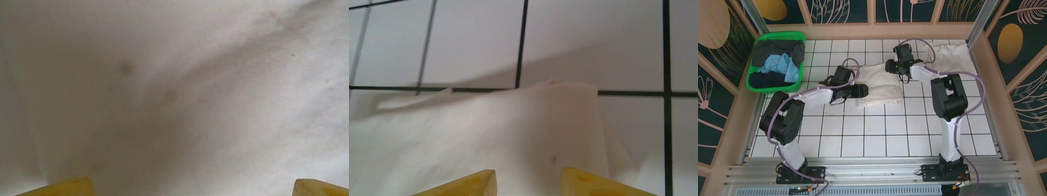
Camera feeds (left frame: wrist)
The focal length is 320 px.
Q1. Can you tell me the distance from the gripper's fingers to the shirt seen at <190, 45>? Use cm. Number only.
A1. 6.9

